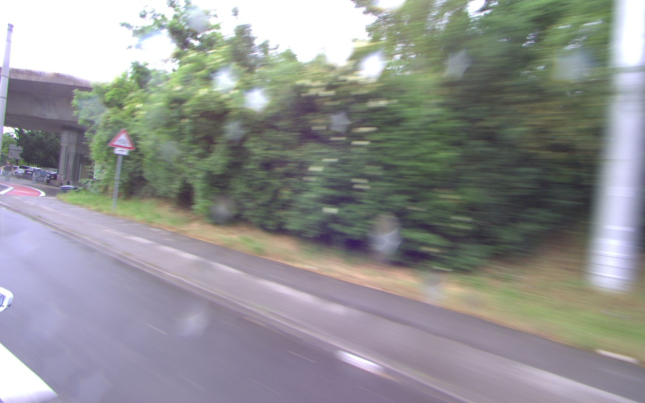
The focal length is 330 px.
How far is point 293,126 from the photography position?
7.82 m

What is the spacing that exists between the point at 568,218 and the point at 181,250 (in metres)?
8.12

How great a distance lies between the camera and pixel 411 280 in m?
6.57

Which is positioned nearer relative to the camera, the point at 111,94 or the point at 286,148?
the point at 286,148

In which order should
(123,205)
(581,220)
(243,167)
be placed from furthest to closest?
(123,205) > (243,167) > (581,220)

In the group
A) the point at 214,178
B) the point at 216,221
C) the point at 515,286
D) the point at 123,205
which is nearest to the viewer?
the point at 515,286

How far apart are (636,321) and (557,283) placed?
3.86 feet

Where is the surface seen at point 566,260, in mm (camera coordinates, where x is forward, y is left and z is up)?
(6293, -4603, -915)

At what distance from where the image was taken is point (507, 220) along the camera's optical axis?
6.46 metres

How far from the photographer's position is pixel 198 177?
9.86 metres

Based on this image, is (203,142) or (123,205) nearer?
(203,142)

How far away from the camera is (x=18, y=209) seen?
38.2 feet

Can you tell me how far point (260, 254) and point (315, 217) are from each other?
158 centimetres

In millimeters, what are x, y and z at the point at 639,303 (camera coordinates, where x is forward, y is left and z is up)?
(5124, -4875, -1380)

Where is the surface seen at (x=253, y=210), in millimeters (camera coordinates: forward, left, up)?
(9727, 2075, 9)

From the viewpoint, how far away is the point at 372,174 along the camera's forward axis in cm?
641

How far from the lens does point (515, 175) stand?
5.96 metres

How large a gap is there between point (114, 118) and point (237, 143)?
26.8 feet

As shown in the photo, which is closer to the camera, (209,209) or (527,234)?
(527,234)

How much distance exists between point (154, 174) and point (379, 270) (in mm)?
10469

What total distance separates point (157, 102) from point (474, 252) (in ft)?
31.9

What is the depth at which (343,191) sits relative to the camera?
701 centimetres

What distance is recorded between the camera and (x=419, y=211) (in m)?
6.39
